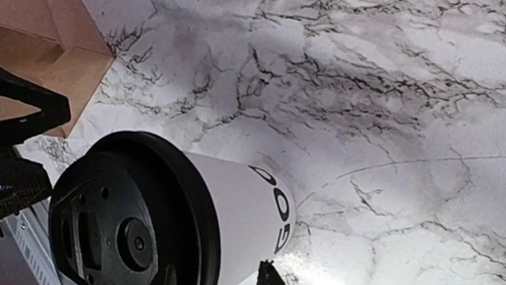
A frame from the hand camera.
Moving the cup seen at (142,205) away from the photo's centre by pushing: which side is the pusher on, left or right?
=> Right.
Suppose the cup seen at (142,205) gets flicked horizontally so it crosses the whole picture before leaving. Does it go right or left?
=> Right.
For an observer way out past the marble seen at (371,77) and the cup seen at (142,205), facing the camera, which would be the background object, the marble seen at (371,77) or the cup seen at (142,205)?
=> The cup.
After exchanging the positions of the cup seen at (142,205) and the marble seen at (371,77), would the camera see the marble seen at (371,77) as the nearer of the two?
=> Yes.
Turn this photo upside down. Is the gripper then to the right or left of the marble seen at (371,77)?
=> Right.
